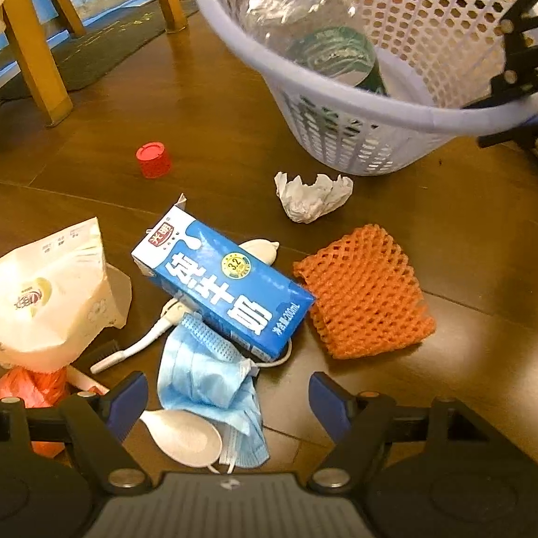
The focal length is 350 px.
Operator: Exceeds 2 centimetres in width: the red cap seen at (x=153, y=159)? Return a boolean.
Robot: true
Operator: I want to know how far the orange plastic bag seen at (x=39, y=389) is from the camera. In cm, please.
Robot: Its depth is about 20.4 centimetres.
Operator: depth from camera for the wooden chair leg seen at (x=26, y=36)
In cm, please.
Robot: I'd estimate 32.2 centimetres.
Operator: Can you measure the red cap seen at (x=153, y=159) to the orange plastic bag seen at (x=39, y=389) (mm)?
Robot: About 244 millimetres, straight-line.
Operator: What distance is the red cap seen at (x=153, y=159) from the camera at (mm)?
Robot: About 332 millimetres.
